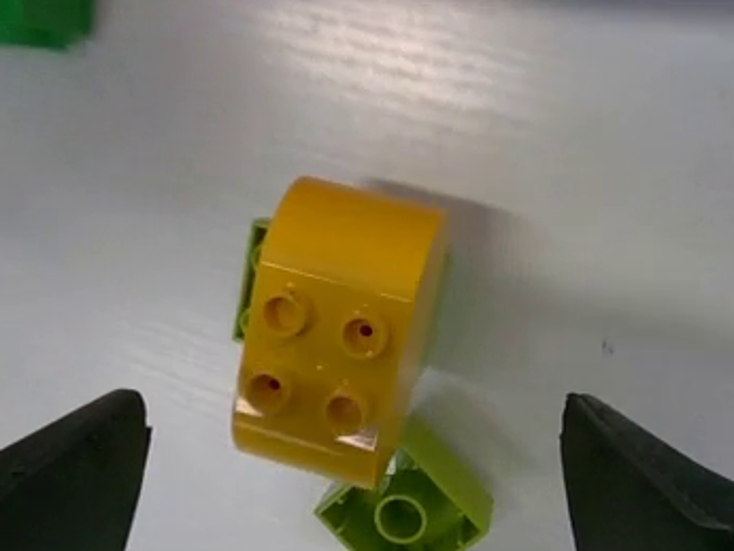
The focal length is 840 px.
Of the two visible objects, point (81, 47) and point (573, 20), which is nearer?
point (573, 20)

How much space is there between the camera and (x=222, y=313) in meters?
0.229

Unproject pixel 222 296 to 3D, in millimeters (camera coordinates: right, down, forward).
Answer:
(-39, 6, 228)

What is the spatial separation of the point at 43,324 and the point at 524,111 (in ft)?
0.485

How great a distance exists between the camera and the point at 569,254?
0.205 metres

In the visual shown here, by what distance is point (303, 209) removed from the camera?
0.549 ft

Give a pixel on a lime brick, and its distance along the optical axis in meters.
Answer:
(403,513), 0.210 meters

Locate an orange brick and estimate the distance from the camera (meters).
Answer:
[332,332], 0.162 meters

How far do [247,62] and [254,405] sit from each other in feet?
0.306

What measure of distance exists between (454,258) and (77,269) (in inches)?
4.19

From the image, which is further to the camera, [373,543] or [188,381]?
[188,381]

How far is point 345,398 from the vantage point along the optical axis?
6.49 inches

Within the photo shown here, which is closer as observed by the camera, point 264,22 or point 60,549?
point 60,549

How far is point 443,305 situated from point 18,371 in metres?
0.129

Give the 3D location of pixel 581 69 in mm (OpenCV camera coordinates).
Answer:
(50, -48, 196)

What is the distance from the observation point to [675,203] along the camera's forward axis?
197mm

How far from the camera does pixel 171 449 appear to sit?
24.0 centimetres

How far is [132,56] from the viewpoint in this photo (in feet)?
0.726

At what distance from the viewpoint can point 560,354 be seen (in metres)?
0.209
